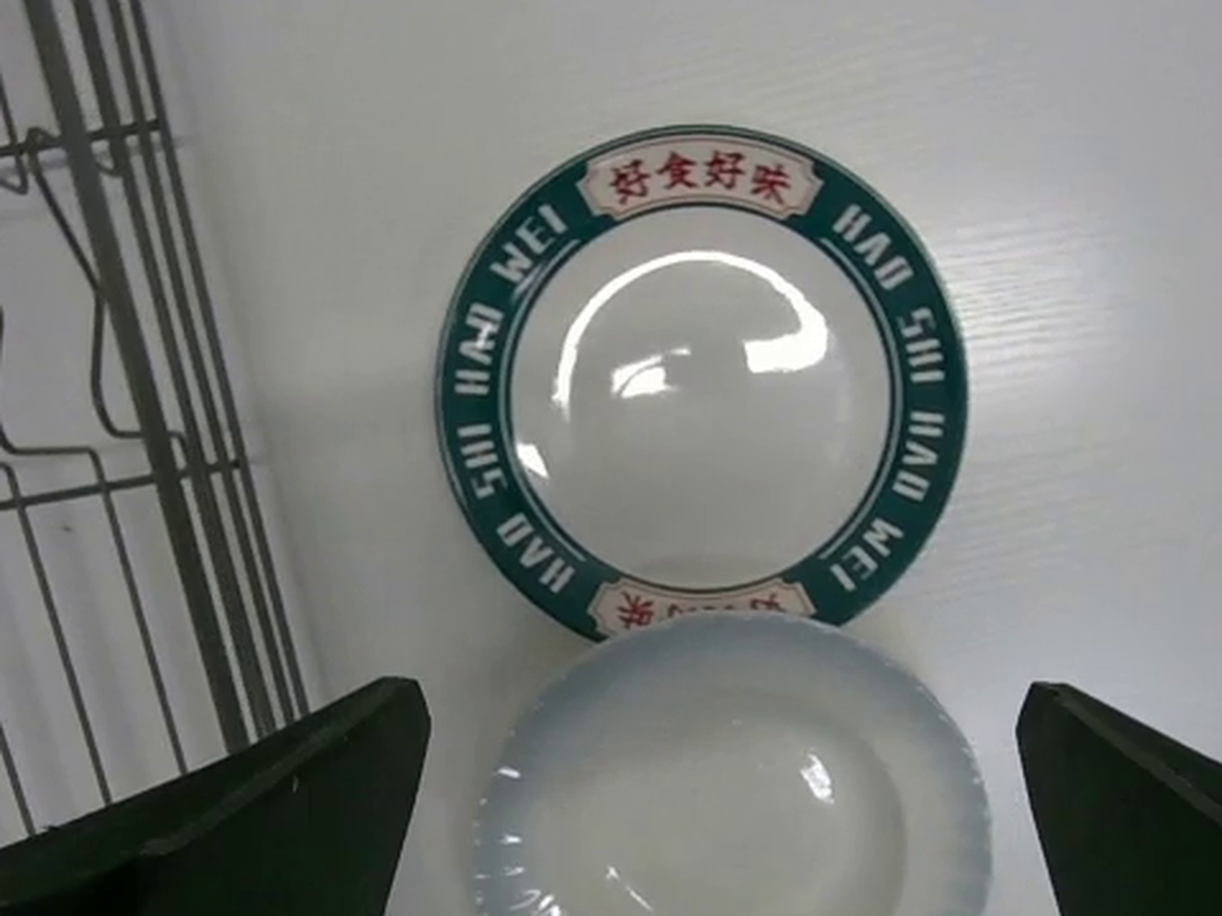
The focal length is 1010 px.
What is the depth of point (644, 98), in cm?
33.3
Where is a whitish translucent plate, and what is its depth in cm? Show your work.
Pixel: (730, 835)
Endpoints: (475, 853), (988, 853)
Size in pixels = 988 - 475 = 513 px
True size ~ 18.1 cm
Depth = focal length * true size / size in pixels = 1010 * 18.1 / 513 = 35.6 cm
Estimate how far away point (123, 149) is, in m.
0.329
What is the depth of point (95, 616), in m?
0.357
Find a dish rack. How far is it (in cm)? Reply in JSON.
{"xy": [95, 639], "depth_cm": 35.8}
